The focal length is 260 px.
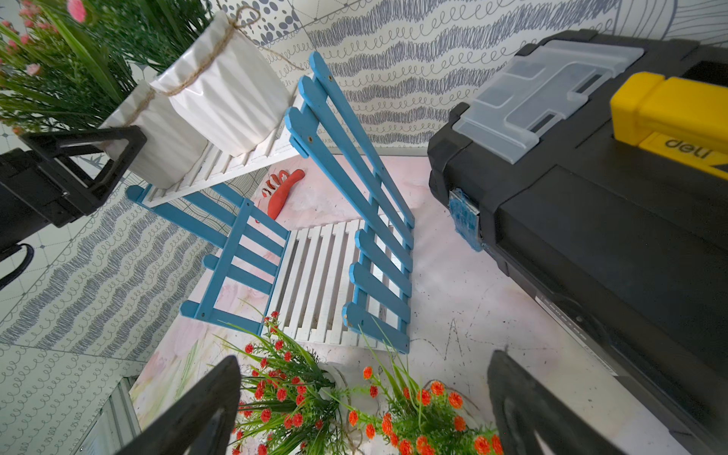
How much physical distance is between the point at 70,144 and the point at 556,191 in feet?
1.28

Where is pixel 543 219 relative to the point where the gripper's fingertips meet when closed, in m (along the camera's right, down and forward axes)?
(0.135, -0.053, 0.093)

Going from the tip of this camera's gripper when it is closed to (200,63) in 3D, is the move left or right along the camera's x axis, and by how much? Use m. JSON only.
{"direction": "left", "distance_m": 0.121}

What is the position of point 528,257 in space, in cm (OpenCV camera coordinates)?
(15.2, 3.0, 23.1)

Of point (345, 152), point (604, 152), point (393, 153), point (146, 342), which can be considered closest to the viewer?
point (604, 152)

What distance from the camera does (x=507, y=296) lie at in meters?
0.33

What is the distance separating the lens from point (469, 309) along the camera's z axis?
1.129ft

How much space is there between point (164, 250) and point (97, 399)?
360 mm

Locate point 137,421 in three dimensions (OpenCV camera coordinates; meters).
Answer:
(-0.485, 0.403, 0.552)

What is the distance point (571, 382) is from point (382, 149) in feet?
1.61

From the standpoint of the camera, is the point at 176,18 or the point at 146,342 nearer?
the point at 176,18

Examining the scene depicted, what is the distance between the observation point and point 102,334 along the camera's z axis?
2.008ft

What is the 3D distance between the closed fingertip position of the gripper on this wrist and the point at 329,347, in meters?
0.35

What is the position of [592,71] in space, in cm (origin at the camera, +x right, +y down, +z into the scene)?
(19.7, -12.0, 21.6)

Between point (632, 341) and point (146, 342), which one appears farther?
point (146, 342)

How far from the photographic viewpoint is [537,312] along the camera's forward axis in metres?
0.31

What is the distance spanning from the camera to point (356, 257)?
462 mm

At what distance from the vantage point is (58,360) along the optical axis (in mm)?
563

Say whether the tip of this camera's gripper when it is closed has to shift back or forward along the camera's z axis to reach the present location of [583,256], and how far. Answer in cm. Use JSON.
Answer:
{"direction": "forward", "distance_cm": 7.4}

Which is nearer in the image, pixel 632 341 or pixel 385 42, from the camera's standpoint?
pixel 632 341

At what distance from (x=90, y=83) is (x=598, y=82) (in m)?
0.44

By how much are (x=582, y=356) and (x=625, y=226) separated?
186 mm

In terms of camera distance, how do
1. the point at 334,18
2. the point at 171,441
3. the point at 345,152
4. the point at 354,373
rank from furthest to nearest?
the point at 334,18, the point at 354,373, the point at 345,152, the point at 171,441

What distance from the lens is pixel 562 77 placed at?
0.743ft

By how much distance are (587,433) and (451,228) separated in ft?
1.21

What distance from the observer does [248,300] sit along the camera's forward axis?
0.57 metres

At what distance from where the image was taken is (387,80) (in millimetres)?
453
